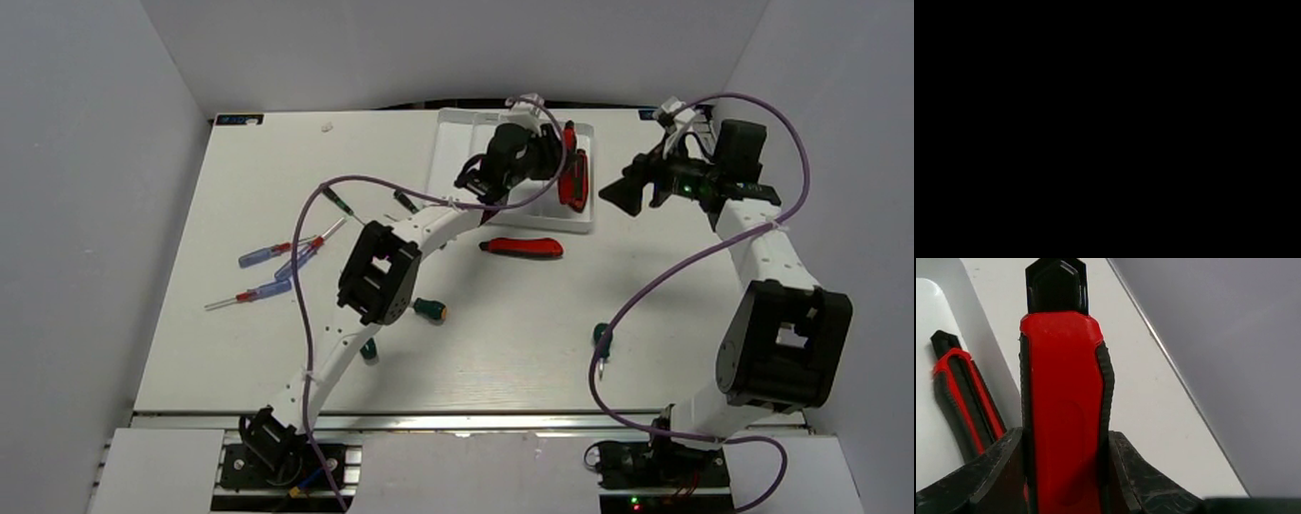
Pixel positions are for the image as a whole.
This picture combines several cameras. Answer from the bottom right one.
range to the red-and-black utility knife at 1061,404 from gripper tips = 26 millimeters
